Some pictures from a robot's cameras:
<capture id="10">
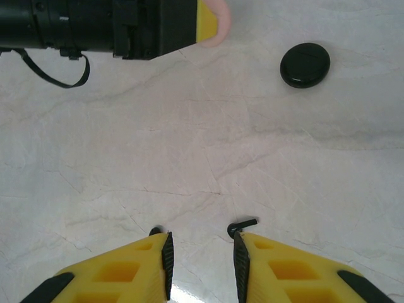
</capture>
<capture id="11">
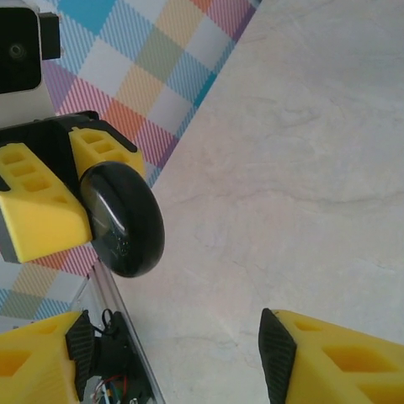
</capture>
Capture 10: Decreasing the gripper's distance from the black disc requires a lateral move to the right.
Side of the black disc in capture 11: left.
